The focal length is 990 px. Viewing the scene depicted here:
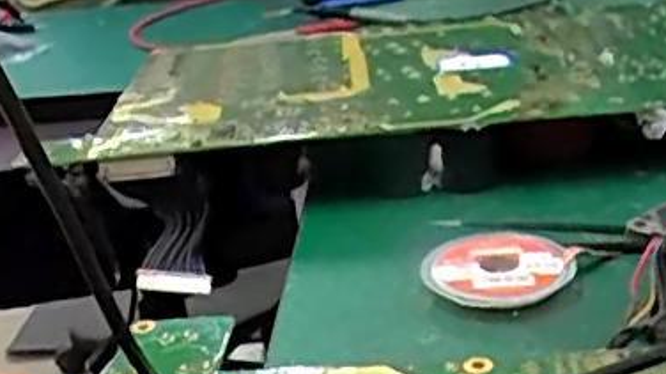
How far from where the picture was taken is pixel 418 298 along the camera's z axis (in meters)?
0.356

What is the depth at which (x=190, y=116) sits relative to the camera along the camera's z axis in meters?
0.474

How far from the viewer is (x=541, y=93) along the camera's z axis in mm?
459

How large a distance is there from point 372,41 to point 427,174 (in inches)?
5.65

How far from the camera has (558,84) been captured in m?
0.465

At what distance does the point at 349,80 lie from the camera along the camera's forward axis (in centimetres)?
50.2

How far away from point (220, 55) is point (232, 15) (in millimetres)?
350

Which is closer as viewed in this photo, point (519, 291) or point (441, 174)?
point (519, 291)

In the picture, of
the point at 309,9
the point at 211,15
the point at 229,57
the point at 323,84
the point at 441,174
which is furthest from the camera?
the point at 211,15

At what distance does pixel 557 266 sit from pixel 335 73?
0.204 m

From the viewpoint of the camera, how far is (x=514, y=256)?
357mm

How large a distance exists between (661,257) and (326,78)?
0.812ft

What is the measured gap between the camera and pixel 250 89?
50.9 cm

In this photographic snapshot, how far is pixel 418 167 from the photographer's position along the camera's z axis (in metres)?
0.442

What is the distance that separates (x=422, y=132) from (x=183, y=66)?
0.195m

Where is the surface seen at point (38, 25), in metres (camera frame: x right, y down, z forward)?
(-0.267, -0.146, 0.919)

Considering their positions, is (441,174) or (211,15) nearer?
(441,174)

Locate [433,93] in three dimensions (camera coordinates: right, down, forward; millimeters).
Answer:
(48, -45, 474)

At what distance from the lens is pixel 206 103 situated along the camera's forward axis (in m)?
0.488

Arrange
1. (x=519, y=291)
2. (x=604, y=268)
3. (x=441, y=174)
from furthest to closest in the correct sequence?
(x=441, y=174)
(x=604, y=268)
(x=519, y=291)

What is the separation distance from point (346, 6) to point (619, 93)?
0.368 metres

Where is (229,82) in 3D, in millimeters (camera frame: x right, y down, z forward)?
(-54, -54, 521)

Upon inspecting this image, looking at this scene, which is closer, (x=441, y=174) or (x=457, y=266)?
(x=457, y=266)
